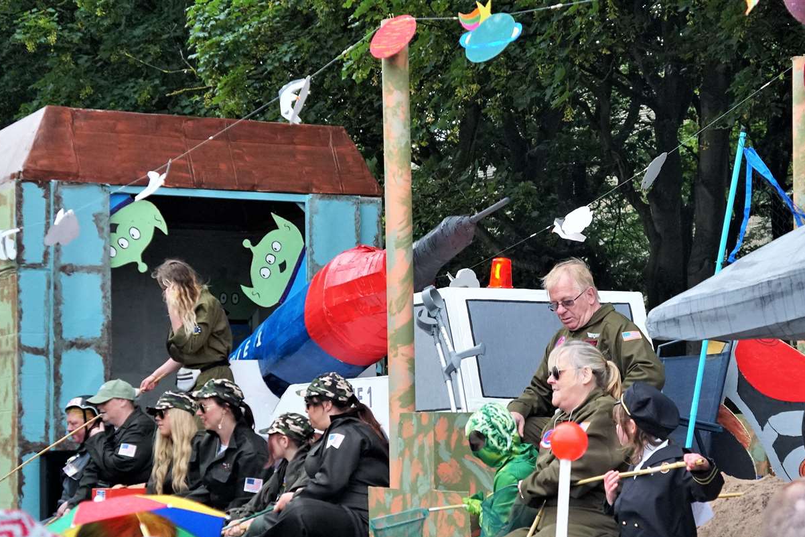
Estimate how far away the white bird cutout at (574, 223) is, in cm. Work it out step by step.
Edge pixels: (553, 221), (591, 221)
True size ≈ 23.3 cm
Size in the image = 591 - 553 = 38 px
Focal length ≈ 2970 px
Depth = focal length × true size / size in the image = 2970 × 23.3 / 38 = 1821.1 cm
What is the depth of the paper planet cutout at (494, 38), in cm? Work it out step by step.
Edge pixels: (468, 60), (521, 23)
True size ≈ 33.2 cm
Size in the image = √((521 - 468)² + (60 - 23)²) = 65 px
Depth = focal length × true size / size in the image = 2970 × 33.2 / 65 = 1517.0 cm
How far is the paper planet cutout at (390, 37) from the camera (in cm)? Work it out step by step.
Edge pixels: (407, 14), (379, 59)
True size ≈ 26.0 cm
Size in the image = √((407 - 379)² + (59 - 14)²) = 53 px
Depth = focal length × true size / size in the image = 2970 × 26.0 / 53 = 1457.0 cm
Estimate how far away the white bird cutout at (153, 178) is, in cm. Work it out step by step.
Edge pixels: (171, 160), (134, 200)
True size ≈ 39.9 cm
Size in the image = √((171 - 134)² + (200 - 160)²) = 54 px
Depth = focal length × true size / size in the image = 2970 × 39.9 / 54 = 2194.5 cm
